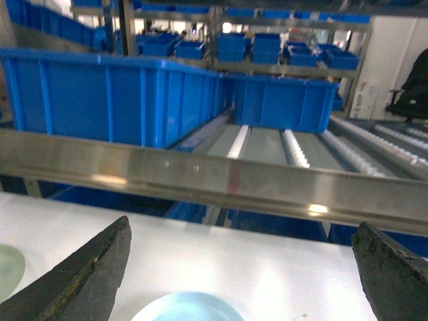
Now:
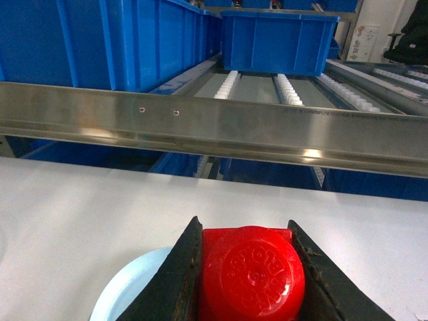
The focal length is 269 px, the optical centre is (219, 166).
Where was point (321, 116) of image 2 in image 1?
[323, 176]
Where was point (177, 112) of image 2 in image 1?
[196, 168]
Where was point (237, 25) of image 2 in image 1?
[248, 87]
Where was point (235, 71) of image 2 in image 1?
[246, 126]
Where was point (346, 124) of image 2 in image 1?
[346, 184]
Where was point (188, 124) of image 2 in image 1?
[206, 178]
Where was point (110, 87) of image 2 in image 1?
[140, 143]
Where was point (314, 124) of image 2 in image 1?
[317, 183]
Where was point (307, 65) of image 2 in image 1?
[312, 123]
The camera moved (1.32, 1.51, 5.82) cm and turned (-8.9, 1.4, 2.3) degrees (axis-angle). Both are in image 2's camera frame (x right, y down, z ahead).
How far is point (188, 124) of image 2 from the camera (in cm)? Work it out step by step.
In image 1: (206, 178)
Lens distortion: small
Without the rotation = (206, 178) rotated by (8.9, -1.4, -2.3) degrees = (199, 137)
Shift in y = 137 - 124 = 13 px
Pixels from centre = 137 - 166 = -29 px
Depth = (focal length · move down - pixels from centre · move ahead) / shift = (269 · 1.51 - (-29) · 5.82) / 13 = (406.19 - (-168.78)) / 13 = 574.97 / 13 = 44.2 cm
